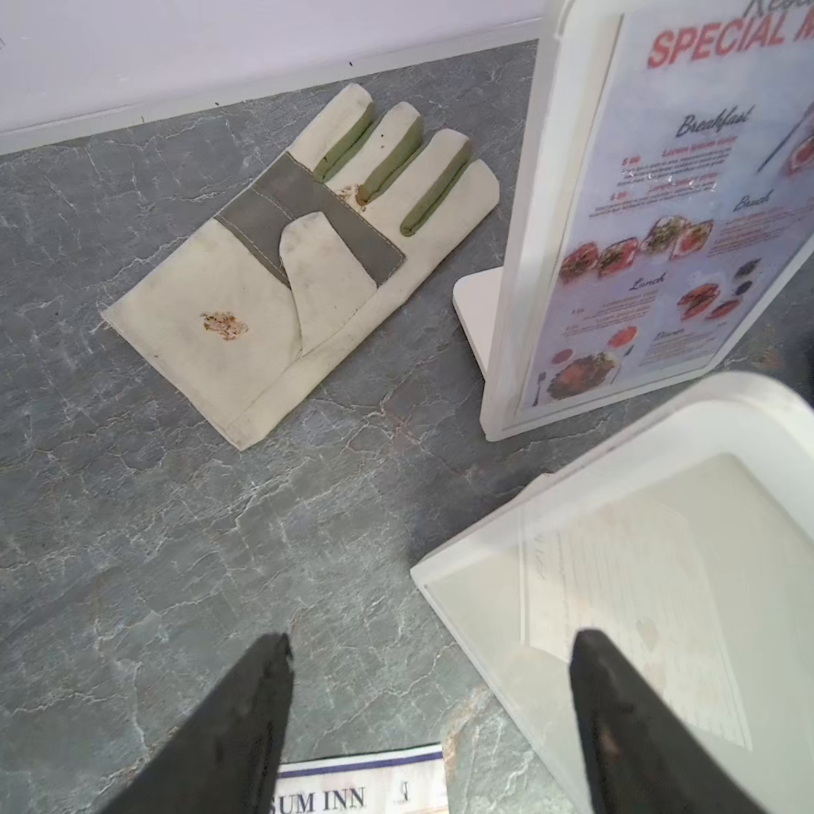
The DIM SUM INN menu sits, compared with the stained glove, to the right in the photo.
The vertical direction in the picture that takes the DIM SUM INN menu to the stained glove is down.
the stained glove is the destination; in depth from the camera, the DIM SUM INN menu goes farther
